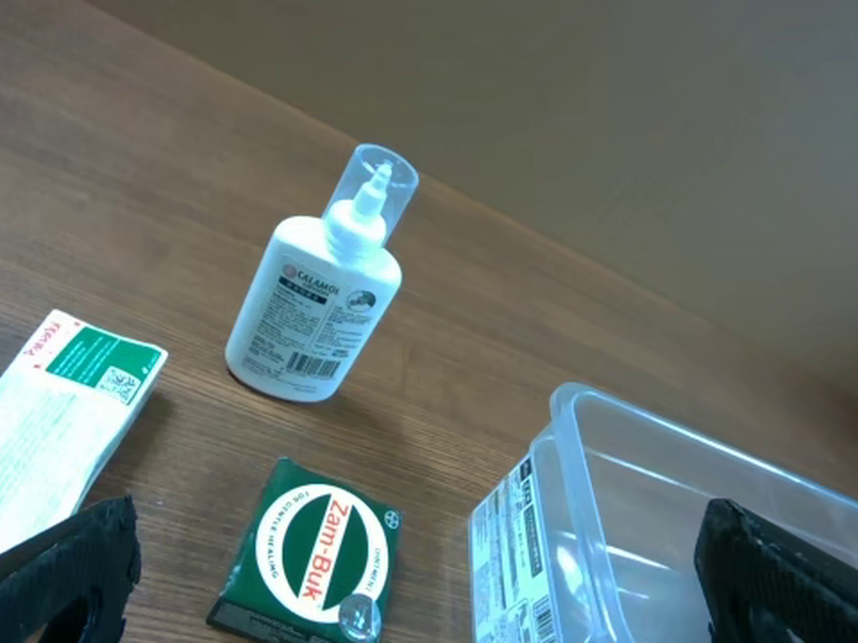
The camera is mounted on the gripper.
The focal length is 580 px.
Q: Given the green packet and the container at (624, 472), return the one farther from the camera.
A: the container
Q: Distance of the small white bottle from the lens in centimeters?
A: 25.9 centimeters
Q: How far should the jaws open to grab the small white bottle in centimeters?
A: 6.1 centimeters
